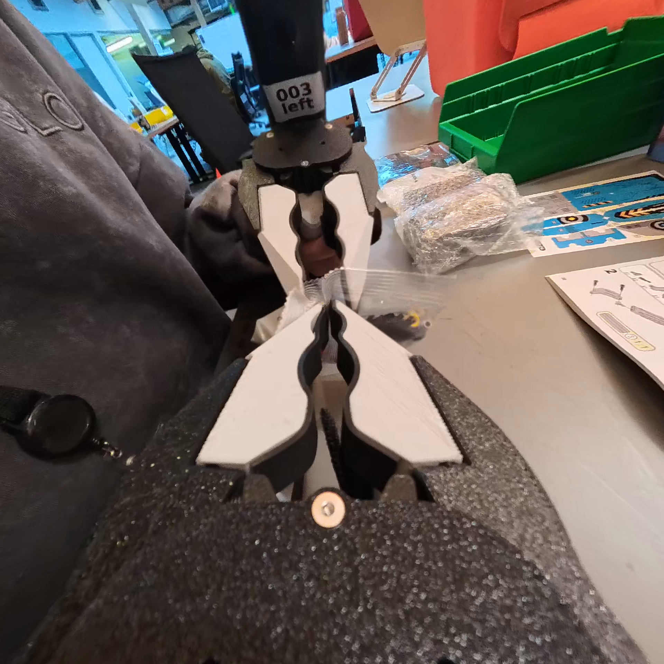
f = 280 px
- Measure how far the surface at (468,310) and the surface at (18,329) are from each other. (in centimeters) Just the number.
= 33.1
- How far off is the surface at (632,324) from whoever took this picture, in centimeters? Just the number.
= 20.8
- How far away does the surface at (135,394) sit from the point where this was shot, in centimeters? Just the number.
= 20.8
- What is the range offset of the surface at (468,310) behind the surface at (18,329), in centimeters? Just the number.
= 11.3
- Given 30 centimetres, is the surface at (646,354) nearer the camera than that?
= Yes
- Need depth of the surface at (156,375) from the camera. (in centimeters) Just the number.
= 22.8
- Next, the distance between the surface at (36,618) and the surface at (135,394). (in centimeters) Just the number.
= 11.9
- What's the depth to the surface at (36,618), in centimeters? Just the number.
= 14.0
